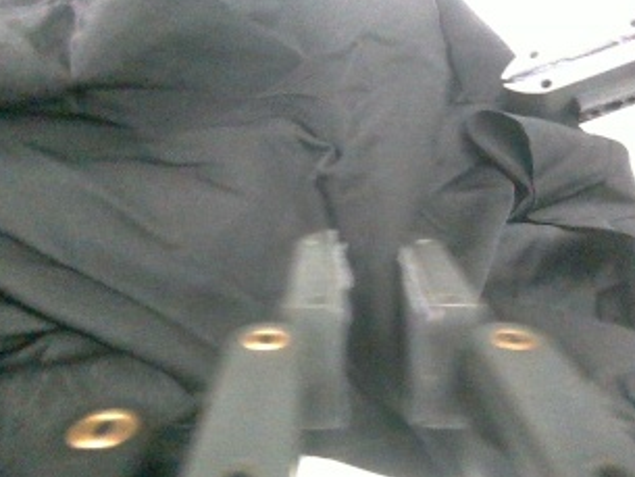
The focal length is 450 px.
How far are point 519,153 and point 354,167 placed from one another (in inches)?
2.23

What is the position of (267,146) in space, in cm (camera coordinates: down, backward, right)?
(-2.8, -13.7, -1.5)

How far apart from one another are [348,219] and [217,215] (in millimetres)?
41

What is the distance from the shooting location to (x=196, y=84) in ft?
0.455

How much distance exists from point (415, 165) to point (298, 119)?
43mm

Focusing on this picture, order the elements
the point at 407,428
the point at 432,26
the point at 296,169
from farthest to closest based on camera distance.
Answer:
the point at 432,26, the point at 296,169, the point at 407,428

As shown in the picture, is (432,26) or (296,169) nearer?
(296,169)

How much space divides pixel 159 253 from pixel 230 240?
0.016 meters

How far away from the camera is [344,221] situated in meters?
0.134

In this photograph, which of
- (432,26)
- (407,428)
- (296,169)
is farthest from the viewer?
(432,26)

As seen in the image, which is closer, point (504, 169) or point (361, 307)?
point (361, 307)

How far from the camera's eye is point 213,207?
0.373 feet

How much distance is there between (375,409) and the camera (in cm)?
10.6

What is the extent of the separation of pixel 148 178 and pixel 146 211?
1.1 cm

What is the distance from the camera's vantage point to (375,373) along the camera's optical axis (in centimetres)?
11.0

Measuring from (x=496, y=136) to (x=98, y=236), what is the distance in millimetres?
129

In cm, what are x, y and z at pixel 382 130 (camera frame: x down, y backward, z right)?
(-3.8, -16.0, 2.3)

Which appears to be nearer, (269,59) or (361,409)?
(361,409)

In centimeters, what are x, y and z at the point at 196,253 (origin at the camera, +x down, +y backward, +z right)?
(0.3, -10.5, -2.8)

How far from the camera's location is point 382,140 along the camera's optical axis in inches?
6.19

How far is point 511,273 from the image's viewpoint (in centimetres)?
15.3

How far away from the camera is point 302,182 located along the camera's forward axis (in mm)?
137

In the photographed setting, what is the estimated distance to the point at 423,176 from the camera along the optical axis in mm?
155
